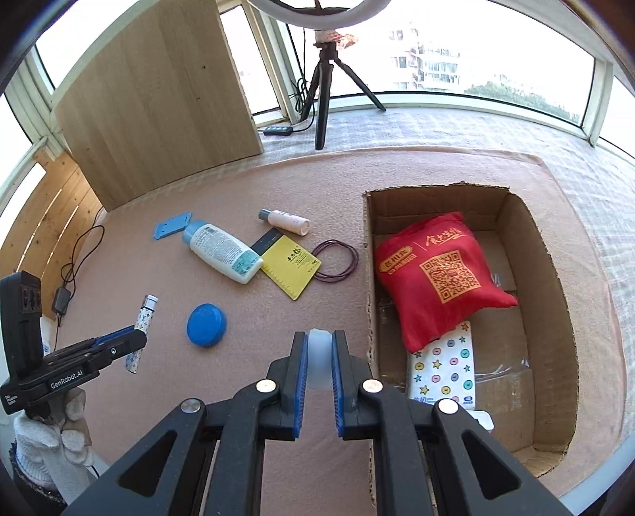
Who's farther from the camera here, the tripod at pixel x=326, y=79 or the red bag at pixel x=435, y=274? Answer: The tripod lies farther out.
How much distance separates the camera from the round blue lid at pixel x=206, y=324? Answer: Somewhere near 24.4 centimeters.
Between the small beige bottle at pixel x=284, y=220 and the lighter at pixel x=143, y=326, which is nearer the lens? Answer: Going with the lighter.
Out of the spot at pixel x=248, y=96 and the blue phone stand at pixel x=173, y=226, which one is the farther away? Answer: The more distant is the spot at pixel x=248, y=96.
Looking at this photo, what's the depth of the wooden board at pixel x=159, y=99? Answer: Close to 30.3 centimeters.
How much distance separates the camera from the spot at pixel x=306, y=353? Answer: That's 10.1 centimeters.
